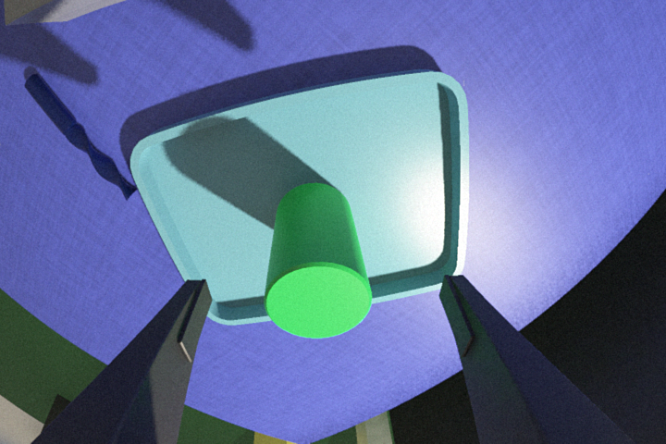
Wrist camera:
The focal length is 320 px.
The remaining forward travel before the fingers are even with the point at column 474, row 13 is 0.099 m.
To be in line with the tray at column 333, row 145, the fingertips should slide 0.005 m to the right.
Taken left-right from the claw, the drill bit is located 0.151 m to the left.
